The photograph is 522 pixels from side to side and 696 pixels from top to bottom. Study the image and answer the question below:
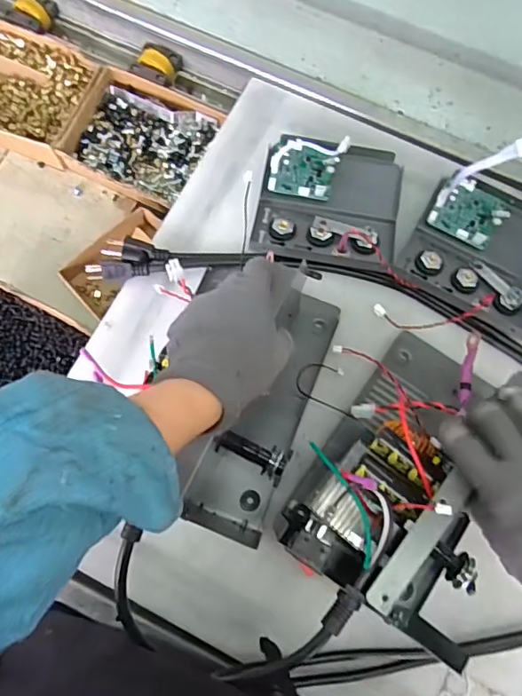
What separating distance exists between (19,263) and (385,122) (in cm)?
48.9

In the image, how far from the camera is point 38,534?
0.758 feet

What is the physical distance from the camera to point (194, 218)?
59.7 centimetres

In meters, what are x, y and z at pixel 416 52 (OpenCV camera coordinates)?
(0.199, -0.377, 0.663)

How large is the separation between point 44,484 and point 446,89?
65.4cm

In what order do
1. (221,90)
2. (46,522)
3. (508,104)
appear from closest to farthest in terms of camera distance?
(46,522), (508,104), (221,90)

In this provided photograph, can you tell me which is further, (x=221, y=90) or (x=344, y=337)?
(x=221, y=90)

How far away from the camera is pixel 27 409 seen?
0.250 metres

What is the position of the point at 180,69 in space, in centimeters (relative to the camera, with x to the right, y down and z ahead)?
(-10.7, -37.0, 69.0)

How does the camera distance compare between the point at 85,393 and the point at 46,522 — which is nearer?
the point at 46,522

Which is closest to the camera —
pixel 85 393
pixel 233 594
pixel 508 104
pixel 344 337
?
pixel 85 393

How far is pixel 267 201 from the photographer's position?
590 millimetres

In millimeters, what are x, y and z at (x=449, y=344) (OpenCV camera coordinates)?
(190, -4, 522)

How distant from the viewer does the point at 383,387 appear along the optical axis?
0.545m

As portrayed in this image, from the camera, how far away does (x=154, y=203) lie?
65.7 centimetres

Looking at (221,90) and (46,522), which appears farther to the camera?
(221,90)

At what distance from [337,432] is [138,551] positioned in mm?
227

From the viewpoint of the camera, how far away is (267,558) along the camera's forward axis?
1.652ft

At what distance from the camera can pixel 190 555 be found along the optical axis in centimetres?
50.6

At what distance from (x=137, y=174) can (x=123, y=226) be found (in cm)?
7.4

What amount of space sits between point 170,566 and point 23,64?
2.188ft

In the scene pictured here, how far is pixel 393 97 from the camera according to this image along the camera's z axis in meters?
0.639

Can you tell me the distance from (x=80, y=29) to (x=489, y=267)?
62.7cm
